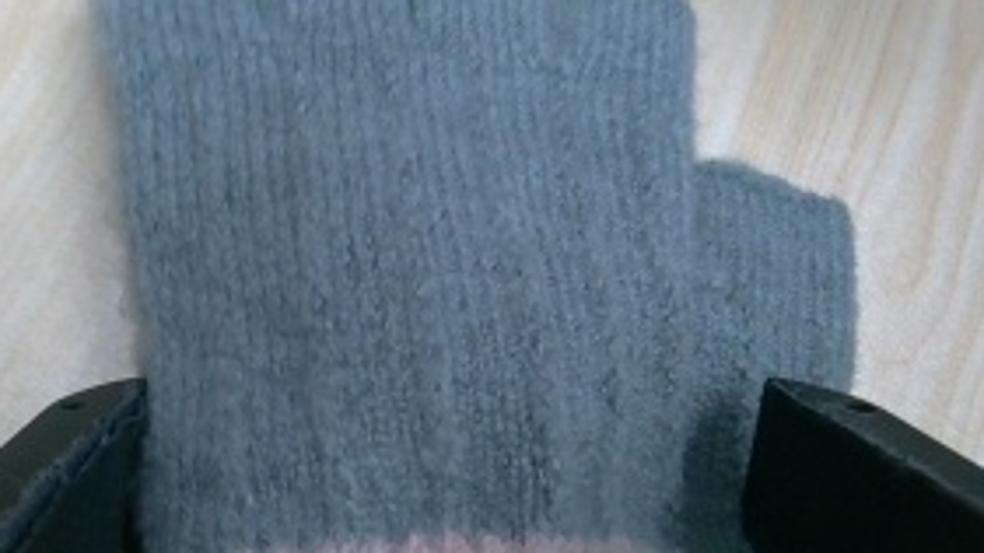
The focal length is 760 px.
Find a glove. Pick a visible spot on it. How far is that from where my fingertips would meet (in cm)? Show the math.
Where the fingertips would meet: pixel (450, 425), depth ≈ 11.4 cm
Glove: pixel (414, 306), depth ≈ 9.3 cm
Ahead = object depth - fingertip depth = 9.3 - 11.4 = -2.1 cm
Right of the fingertips ≈ -0.6 cm
Down from the fingertips ≈ -1.6 cm
Total distance = √(ahead² + right² + down²) = √((-2.1)² + (-0.6)² + (-1.6)²) = 2.7 cm
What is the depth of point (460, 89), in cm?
10.4
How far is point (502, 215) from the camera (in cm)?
9.9
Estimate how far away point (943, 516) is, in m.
0.067
